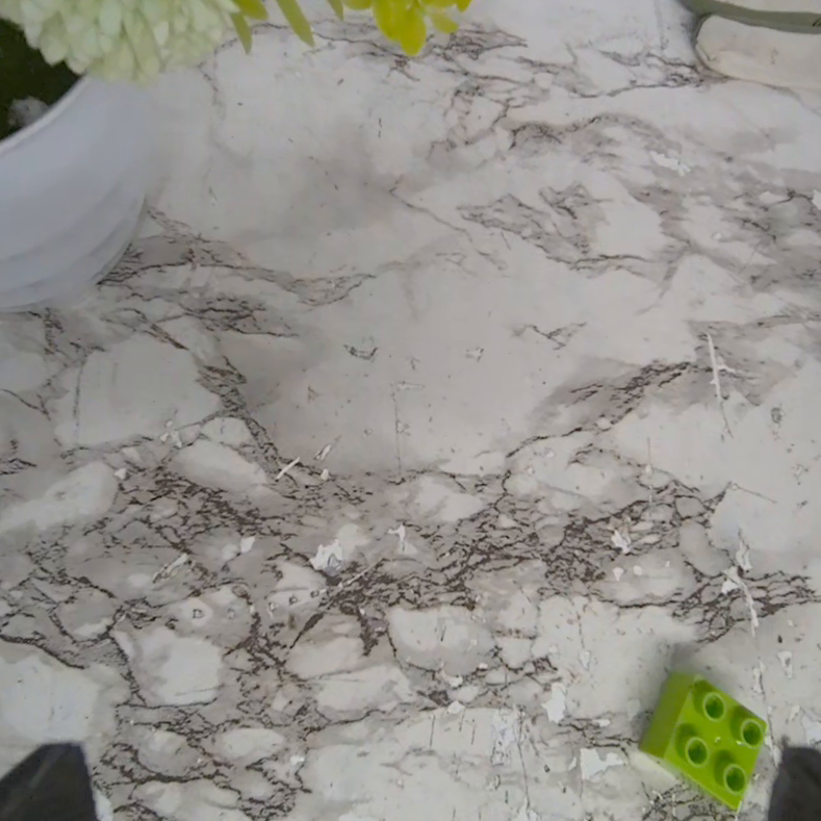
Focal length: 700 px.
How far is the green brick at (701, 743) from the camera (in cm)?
23.3
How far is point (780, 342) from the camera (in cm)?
32.5
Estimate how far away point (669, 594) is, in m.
0.282
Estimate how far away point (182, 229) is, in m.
0.289
